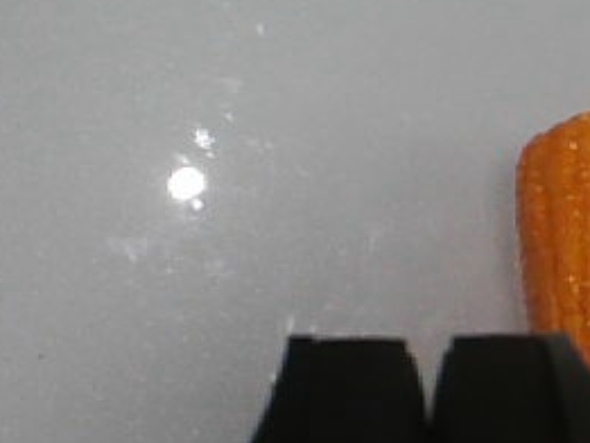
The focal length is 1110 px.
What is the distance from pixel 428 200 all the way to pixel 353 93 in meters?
0.049

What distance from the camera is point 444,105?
1.212 feet

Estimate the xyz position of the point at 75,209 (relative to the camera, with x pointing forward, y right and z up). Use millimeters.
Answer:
(370, -70, 5)

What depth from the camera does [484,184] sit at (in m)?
0.354

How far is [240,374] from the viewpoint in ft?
1.104

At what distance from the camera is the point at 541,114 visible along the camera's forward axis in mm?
362

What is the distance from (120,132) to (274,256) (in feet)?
0.238

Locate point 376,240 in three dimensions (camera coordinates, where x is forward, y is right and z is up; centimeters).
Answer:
(35.0, 2.5, -0.6)

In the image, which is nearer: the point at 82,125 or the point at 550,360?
the point at 550,360

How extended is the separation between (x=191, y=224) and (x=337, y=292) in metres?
0.054

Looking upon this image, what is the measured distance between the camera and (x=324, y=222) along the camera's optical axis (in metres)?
0.355

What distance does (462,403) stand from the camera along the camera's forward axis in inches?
4.17

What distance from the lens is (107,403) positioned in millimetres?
339

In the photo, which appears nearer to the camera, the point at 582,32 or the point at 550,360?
the point at 550,360

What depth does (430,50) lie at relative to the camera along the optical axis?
380 mm

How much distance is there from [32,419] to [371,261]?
10.8 centimetres

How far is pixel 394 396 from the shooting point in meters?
0.107

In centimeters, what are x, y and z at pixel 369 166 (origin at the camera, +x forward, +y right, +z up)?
(36.2, 2.4, 1.8)
